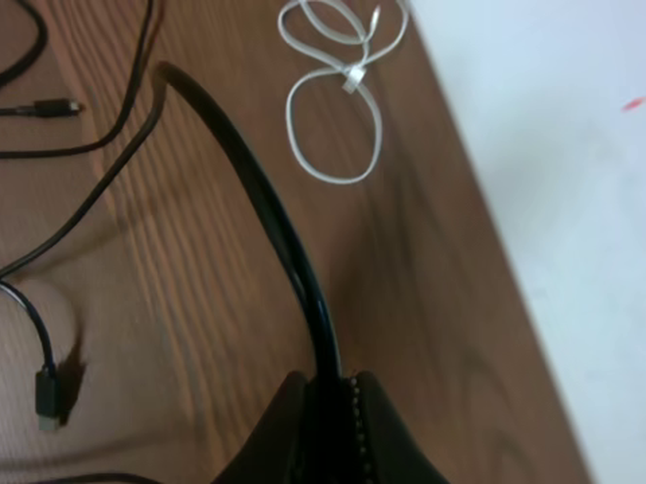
Looking at this photo, is the spot at pixel x=72, y=382 farther from the camera than the spot at pixel x=378, y=191? True or false? Answer: False
Please tell me the depth of the spot at pixel x=39, y=27 as seen from the camera. (in inches) Number only. Answer: 12.6
checking depth order, the spot at pixel x=405, y=88 or the spot at pixel x=182, y=327 nearer the camera? Answer: spot at pixel x=182, y=327
depth of the spot at pixel x=621, y=116
(in inches) Number only. Answer: 13.2
